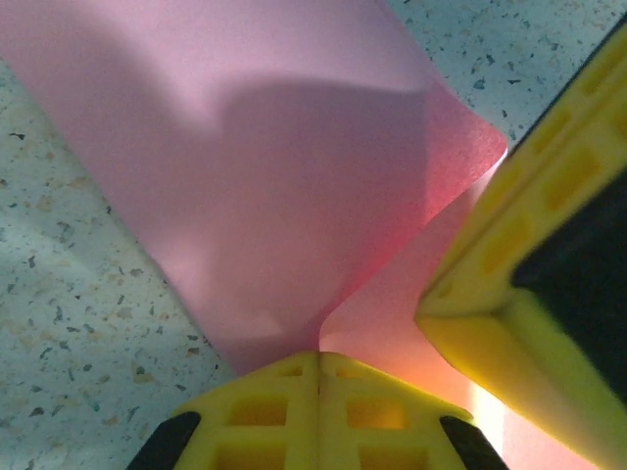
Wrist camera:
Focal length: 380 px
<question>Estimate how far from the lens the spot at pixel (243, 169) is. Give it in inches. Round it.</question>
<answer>4 in, roughly.</answer>
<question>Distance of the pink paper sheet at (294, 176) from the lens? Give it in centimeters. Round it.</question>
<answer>Depth: 10 cm.</answer>
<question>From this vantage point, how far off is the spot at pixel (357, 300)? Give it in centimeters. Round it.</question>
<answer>The depth is 10 cm.</answer>
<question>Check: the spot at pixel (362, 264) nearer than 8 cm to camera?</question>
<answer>No</answer>
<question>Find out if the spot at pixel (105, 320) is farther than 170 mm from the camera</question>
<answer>No</answer>
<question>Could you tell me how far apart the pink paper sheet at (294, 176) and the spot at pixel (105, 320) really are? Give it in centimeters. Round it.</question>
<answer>roughly 6 cm</answer>
